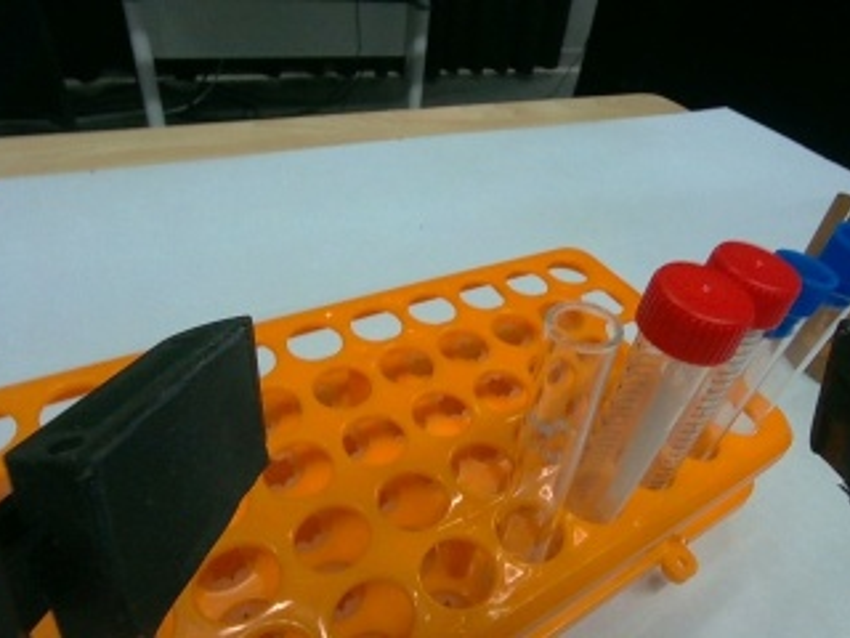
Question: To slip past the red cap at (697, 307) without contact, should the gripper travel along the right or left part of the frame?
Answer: left

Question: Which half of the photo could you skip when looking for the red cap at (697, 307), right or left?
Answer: left

